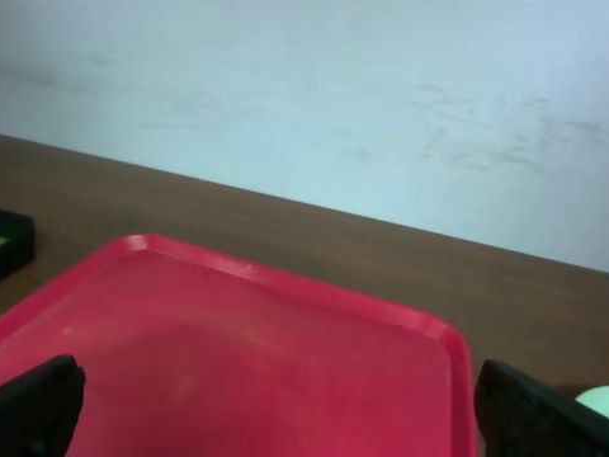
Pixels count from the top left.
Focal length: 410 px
Query: what is distance of the spot at pixel (319, 161) to the camera
Round it.
Result: Seen from the camera, the spot at pixel (319, 161) lies at a depth of 64 centimeters.
Query: Is the pale wall at (383, 103) further back in the scene than the spot at pixel (220, 430)?
Result: Yep.
Query: Camera-to-spot at pixel (510, 131) range? Round it.
Result: As far as I can tell, the spot at pixel (510, 131) is 56 centimeters from the camera.
Query: Camera distance of the spot at pixel (322, 86)? Round it.
Result: Along the camera's viewing axis, the spot at pixel (322, 86) is 59 centimeters out.
Query: Estimate how far from the lens the spot at pixel (165, 227) is. Round it.
Result: Along the camera's viewing axis, the spot at pixel (165, 227) is 55 centimeters out.
